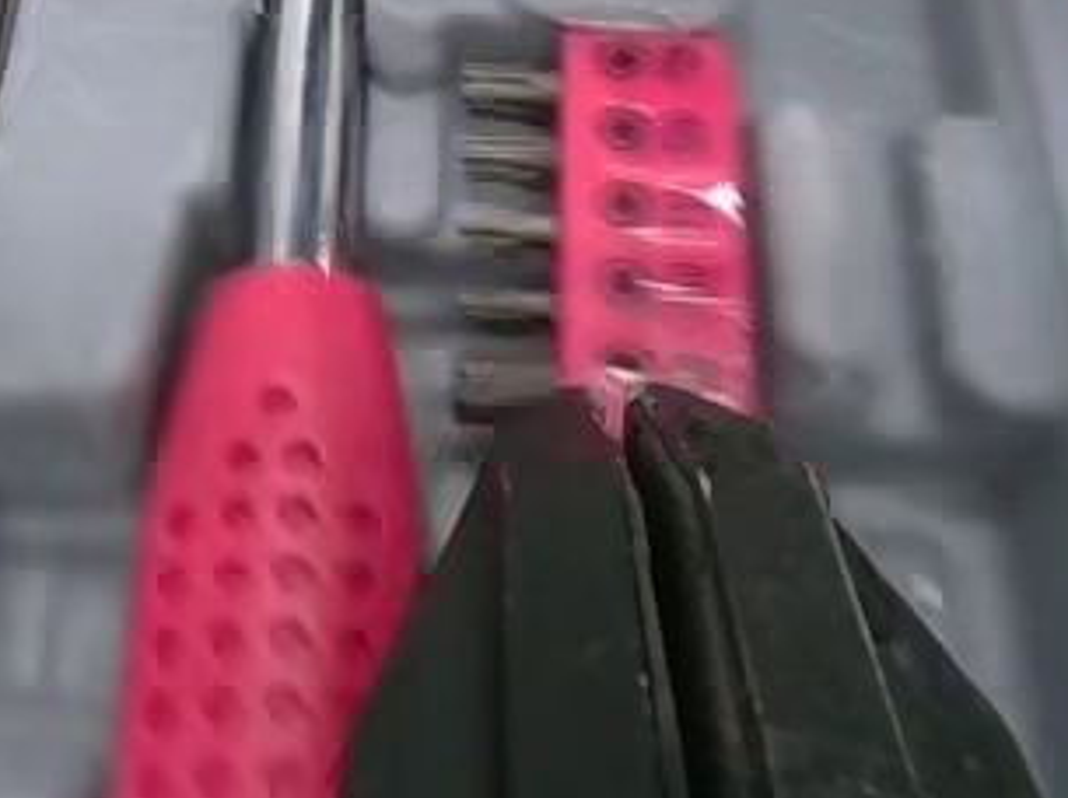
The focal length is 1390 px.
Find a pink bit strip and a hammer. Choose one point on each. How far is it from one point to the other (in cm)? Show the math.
Pink bit strip: at (642, 208), depth ~ 11.7 cm
Hammer: at (267, 330), depth ~ 10.7 cm
Offset in the image plane ~ 3.2 cm
Depth offset = 11.7 - 10.7 = 1.0 cm
Distance = sqrt(offset in the image plane**2 + depth offset**2) = sqrt(3.2**2 + 1.0**2) = 3.4 cm
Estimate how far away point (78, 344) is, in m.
0.11
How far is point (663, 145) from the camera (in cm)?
12.1
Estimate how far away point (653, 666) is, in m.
0.07
